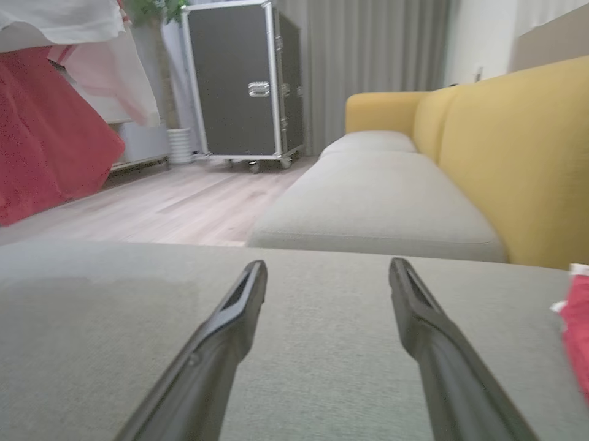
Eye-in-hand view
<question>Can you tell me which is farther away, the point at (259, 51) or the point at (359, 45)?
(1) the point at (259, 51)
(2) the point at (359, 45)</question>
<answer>(2)</answer>
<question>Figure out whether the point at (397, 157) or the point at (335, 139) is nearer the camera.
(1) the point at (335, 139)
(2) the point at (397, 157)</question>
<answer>(2)</answer>
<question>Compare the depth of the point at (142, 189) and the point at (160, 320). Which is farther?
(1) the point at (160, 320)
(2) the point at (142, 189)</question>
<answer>(2)</answer>
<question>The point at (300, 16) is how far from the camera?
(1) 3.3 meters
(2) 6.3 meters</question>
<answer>(1)</answer>
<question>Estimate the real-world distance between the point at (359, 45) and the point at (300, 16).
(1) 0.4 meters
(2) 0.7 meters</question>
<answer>(2)</answer>
